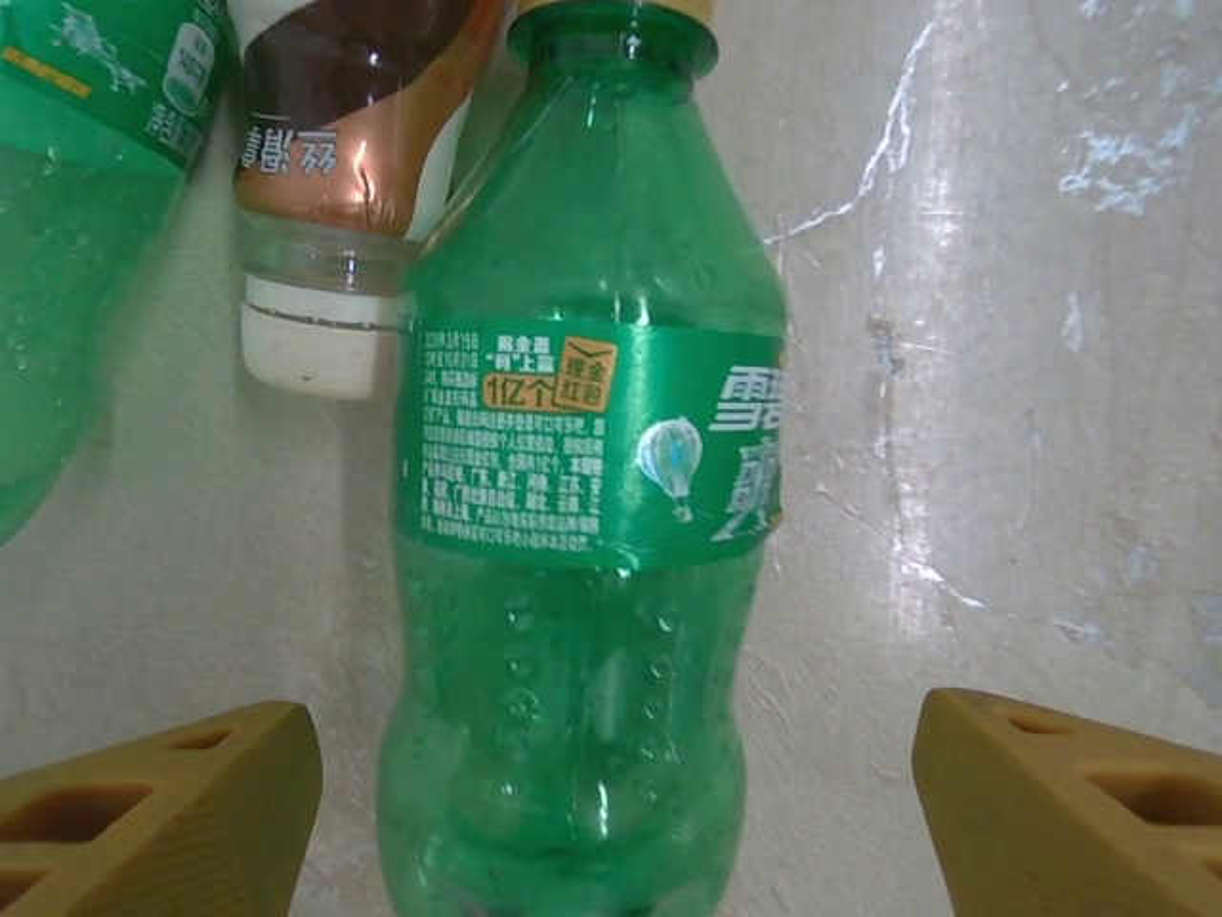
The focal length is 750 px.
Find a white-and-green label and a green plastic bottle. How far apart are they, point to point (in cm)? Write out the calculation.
White-and-green label: pixel (566, 444), depth ≈ 9.3 cm
Green plastic bottle: pixel (587, 507), depth ≈ 9.4 cm
Difference across the image ≈ 0.8 cm
Depth difference = 9.4 − 9.3 = 0.1 cm
Straight-line distance = √(difference across the image² + depth difference²) = √(0.8² + 0.1²) = 0.8 cm
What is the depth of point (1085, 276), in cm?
14.9
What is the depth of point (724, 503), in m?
0.100
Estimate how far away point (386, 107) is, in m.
0.111
